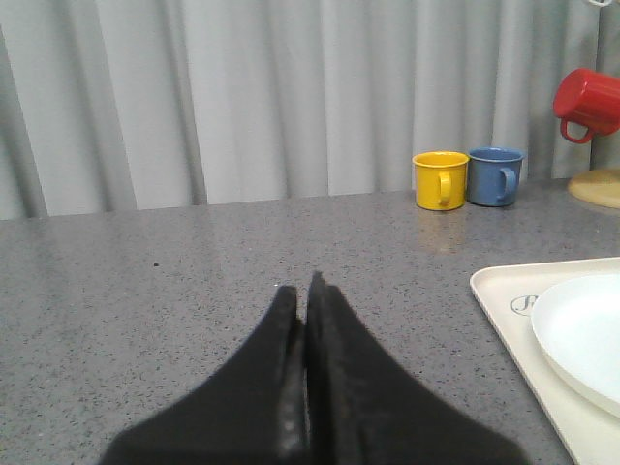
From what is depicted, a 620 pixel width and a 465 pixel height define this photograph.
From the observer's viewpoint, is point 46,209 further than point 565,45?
Yes

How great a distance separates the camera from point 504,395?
33.8 cm

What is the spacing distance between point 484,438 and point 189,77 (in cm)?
72.7

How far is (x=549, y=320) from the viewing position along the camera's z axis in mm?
402

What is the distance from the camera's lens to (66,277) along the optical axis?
0.568m

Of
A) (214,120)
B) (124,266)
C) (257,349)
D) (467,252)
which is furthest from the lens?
(214,120)

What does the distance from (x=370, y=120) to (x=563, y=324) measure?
42.2 cm

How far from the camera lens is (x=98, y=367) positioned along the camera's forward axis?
15.88 inches

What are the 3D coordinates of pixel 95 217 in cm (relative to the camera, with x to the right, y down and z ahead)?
(-34.5, 1.0, 76.6)

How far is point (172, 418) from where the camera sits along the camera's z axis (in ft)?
0.210

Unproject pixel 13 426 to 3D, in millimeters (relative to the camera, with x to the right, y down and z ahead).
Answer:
(-216, 157, 346)

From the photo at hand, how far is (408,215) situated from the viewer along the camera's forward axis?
2.192ft

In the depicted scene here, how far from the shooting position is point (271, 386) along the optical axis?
7.3 centimetres

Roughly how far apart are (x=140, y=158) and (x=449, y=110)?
48.1cm

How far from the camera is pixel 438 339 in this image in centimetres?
40.2

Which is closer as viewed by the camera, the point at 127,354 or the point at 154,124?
the point at 127,354

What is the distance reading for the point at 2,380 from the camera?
39.7 cm

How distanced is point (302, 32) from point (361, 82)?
0.112m

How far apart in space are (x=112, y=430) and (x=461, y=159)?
1.773 feet

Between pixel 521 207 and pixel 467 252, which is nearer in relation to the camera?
pixel 467 252

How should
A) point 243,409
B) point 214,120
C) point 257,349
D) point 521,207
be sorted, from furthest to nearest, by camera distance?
point 214,120 → point 521,207 → point 257,349 → point 243,409

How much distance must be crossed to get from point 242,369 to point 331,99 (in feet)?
2.193

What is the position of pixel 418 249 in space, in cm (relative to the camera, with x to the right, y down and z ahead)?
(12.9, 4.6, 56.7)
